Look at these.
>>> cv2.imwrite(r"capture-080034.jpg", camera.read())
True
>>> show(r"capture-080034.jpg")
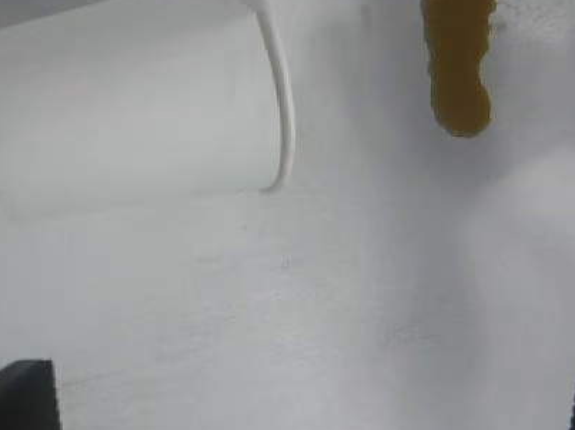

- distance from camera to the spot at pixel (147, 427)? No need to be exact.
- 26 cm.
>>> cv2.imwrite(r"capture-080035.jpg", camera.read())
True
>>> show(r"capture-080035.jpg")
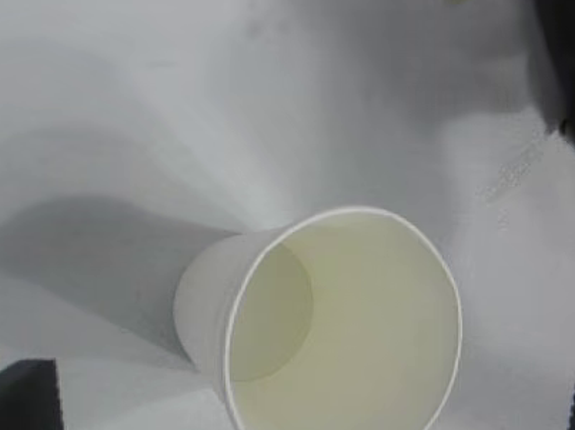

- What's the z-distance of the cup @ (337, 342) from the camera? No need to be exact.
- 24 cm.
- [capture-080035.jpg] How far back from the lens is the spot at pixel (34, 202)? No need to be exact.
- 22 cm.
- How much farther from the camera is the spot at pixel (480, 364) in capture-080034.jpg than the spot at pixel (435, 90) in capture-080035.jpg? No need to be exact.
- 5 cm.
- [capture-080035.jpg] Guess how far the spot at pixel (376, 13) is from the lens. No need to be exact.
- 27 cm.
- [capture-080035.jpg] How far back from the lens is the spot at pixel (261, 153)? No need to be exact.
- 25 cm.
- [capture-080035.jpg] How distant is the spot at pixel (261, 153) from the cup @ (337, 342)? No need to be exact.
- 7 cm.
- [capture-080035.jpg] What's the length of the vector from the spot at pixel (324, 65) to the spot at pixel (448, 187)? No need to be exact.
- 7 cm.
